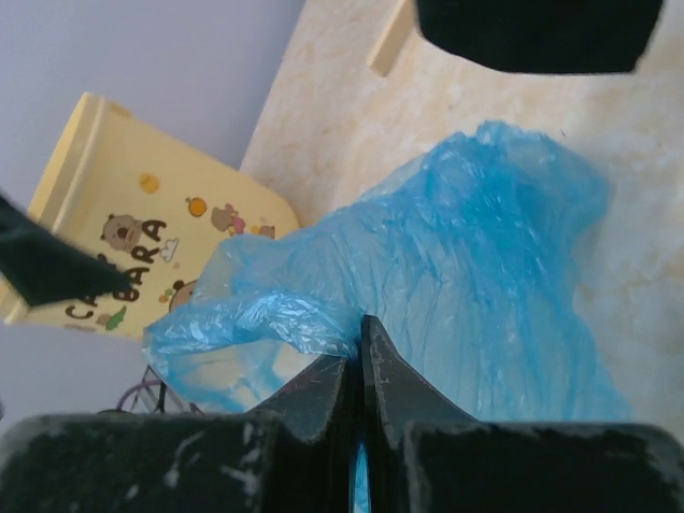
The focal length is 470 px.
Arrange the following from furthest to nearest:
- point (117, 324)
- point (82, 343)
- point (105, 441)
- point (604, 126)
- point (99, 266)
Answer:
point (82, 343)
point (117, 324)
point (604, 126)
point (99, 266)
point (105, 441)

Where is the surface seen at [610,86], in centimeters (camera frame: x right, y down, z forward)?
(18.1, -11.5, 30.0)

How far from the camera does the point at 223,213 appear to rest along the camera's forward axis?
471 millimetres

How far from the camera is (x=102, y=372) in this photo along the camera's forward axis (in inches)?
30.39

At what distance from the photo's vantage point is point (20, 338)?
70.6 centimetres

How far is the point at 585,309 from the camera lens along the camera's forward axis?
26.6 centimetres

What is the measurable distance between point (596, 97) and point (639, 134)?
0.158 ft

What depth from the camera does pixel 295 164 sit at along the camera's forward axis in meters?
0.635

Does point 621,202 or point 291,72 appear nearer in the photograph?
point 621,202

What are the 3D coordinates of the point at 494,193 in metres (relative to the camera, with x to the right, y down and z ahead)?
(0.088, -0.036, 0.262)

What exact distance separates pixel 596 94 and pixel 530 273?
0.151m

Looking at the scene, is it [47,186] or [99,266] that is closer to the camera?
[99,266]

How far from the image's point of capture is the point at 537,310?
0.246 metres

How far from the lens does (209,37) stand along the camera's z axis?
0.794 meters

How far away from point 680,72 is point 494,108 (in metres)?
0.138

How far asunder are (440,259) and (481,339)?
0.046 m

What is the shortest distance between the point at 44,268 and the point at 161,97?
1.899 feet

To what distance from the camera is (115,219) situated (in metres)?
0.405

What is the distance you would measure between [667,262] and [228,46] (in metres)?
0.774

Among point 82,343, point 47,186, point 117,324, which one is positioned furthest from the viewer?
point 82,343

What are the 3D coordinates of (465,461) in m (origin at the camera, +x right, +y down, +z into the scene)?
(0.008, 0.014, 0.031)

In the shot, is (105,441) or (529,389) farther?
(529,389)

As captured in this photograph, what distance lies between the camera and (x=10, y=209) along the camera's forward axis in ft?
0.871
